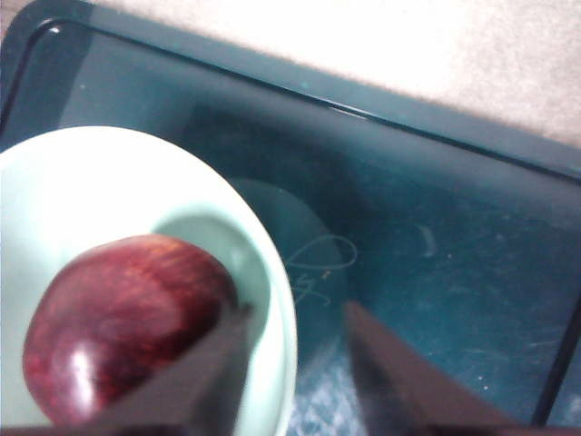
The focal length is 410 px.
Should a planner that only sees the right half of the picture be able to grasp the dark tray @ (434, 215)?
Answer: yes
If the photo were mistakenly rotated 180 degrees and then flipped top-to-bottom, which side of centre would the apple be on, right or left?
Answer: right
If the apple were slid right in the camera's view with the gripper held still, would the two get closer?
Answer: yes
